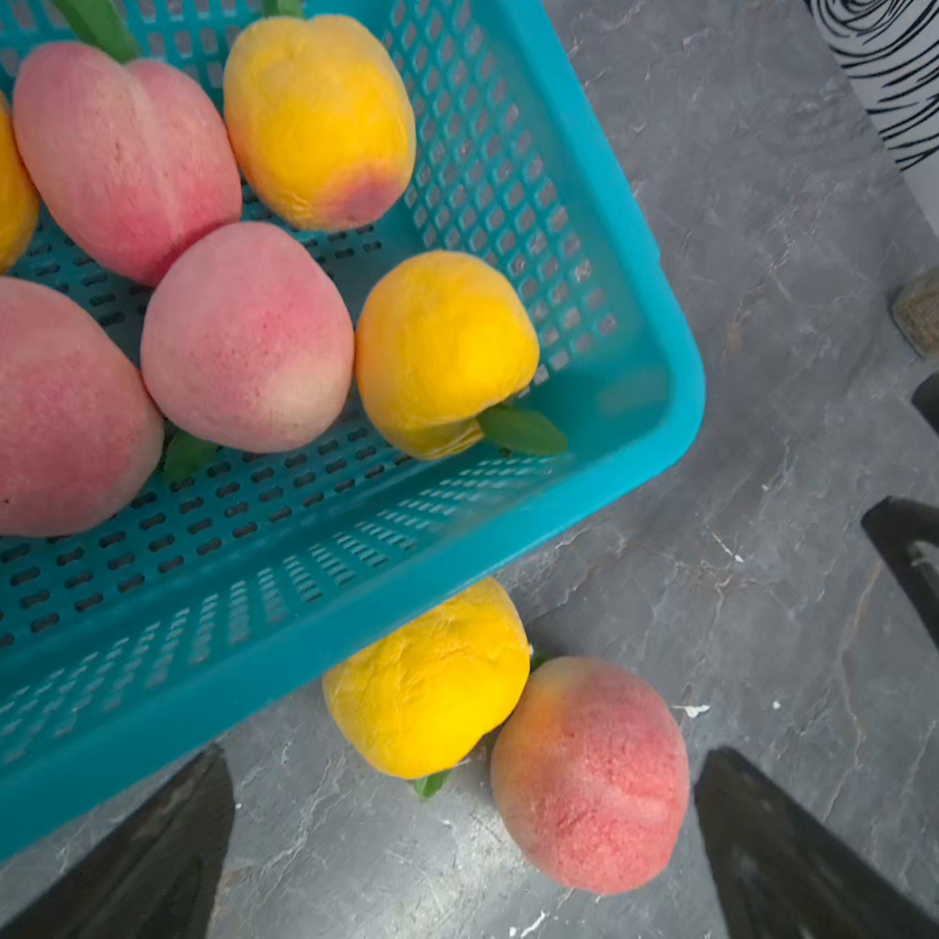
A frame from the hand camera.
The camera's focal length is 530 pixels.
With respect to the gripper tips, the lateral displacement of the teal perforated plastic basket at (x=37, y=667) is 157mm left.
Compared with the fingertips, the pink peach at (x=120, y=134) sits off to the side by 111mm left.
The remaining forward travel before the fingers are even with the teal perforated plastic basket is 81mm.
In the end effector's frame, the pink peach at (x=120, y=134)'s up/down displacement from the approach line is 103mm up.
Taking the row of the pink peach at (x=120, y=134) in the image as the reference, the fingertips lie below it.
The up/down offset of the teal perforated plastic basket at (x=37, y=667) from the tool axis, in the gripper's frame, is 59mm down.
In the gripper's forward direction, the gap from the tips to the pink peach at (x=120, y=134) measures 136mm.
